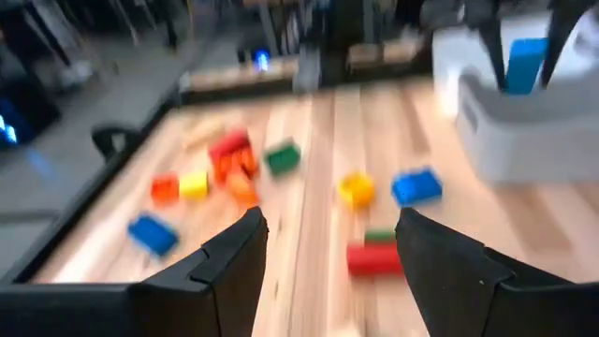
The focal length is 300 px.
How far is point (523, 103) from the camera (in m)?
0.410
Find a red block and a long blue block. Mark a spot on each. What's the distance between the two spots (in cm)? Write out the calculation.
Red block: at (372, 258), depth ≈ 27.3 cm
Long blue block: at (529, 48), depth ≈ 28.0 cm
Difference in the image plane ≈ 24.4 cm
Depth difference = 28.0 - 27.3 = 0.7 cm
Distance = √(difference in the image plane² + depth difference²) = √(24.4² + 0.7²) = 24.4 cm
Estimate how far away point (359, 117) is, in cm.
49.8
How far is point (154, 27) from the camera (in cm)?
458.6
